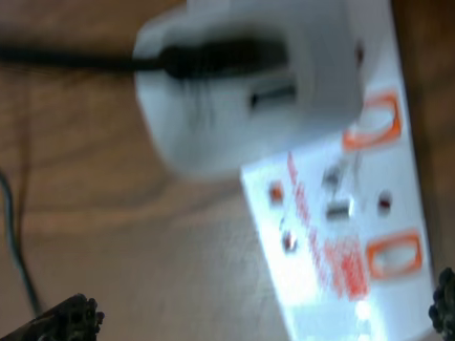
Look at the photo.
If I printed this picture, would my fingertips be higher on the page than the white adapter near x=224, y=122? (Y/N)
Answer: N.
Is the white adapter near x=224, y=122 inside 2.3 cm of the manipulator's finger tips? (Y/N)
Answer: N.
